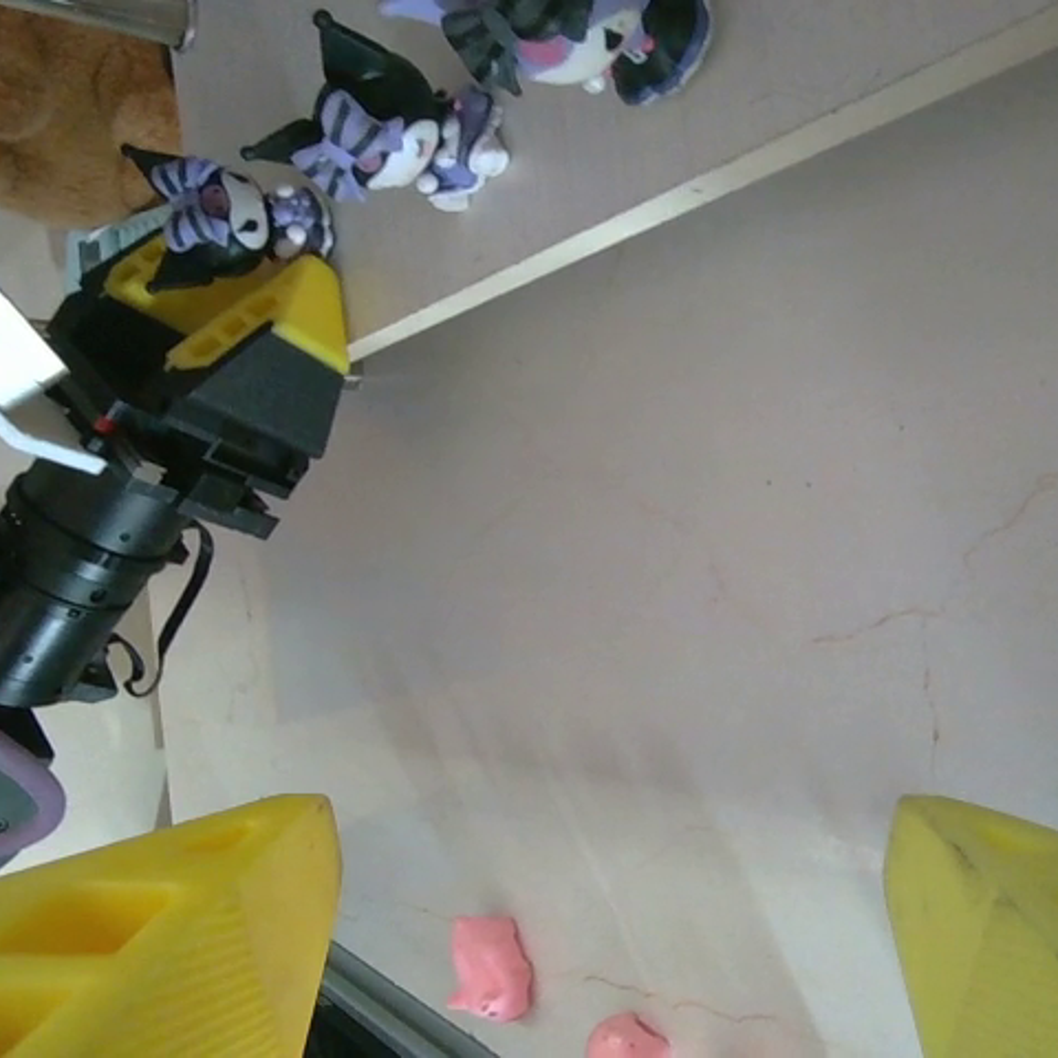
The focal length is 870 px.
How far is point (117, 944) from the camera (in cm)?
7.4
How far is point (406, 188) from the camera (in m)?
0.282
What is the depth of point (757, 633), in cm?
27.9
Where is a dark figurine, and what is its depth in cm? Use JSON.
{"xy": [382, 131], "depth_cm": 22.1}
